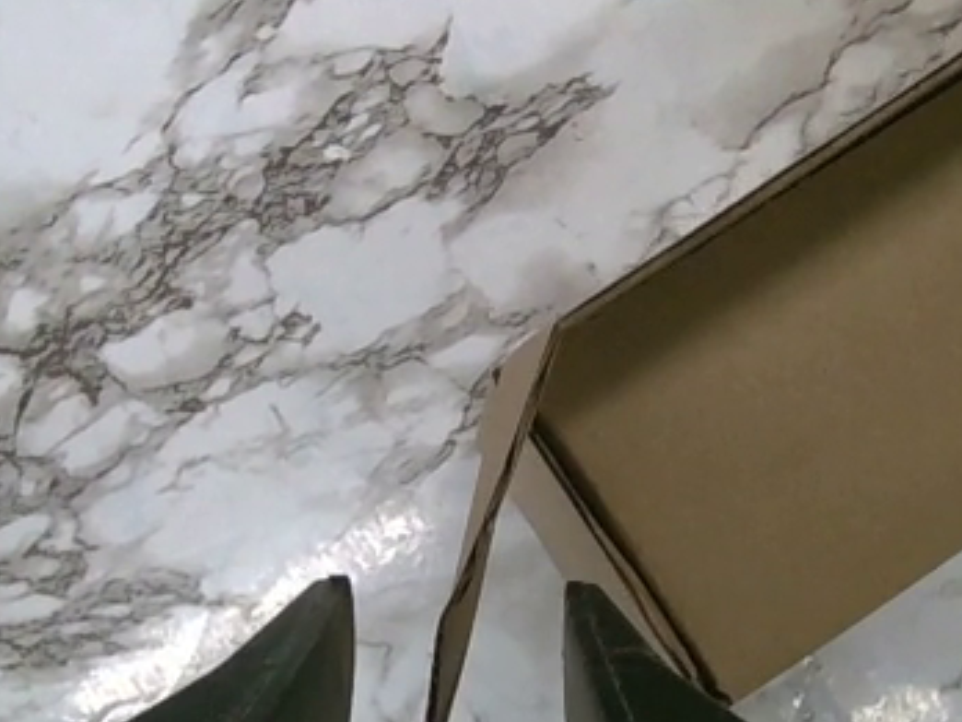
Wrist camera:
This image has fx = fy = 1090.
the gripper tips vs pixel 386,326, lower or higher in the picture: Lower.
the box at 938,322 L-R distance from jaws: 7.2 cm right.
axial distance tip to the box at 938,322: 3.9 cm.
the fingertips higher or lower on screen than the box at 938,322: Lower.
